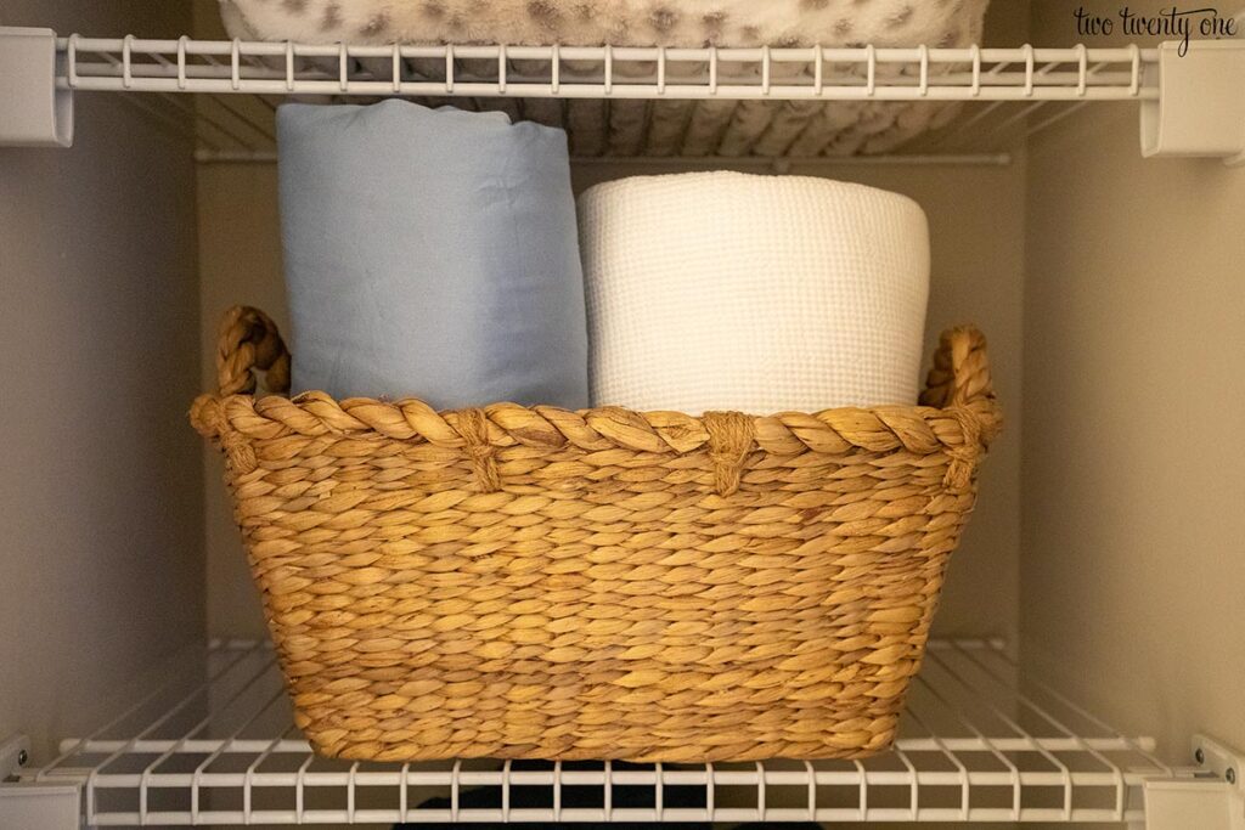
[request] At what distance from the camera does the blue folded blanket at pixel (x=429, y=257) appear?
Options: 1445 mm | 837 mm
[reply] 837 mm
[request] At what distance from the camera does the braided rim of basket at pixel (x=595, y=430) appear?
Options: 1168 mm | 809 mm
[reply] 809 mm
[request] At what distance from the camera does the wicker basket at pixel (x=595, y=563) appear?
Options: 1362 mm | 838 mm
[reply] 838 mm
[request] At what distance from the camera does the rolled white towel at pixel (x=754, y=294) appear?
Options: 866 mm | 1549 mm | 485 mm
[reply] 866 mm
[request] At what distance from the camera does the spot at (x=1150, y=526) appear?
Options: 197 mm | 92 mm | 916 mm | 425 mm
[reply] 916 mm
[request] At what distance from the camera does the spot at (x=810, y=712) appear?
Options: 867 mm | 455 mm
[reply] 867 mm
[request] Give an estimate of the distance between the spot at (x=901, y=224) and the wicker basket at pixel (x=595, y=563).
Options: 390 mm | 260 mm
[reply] 260 mm
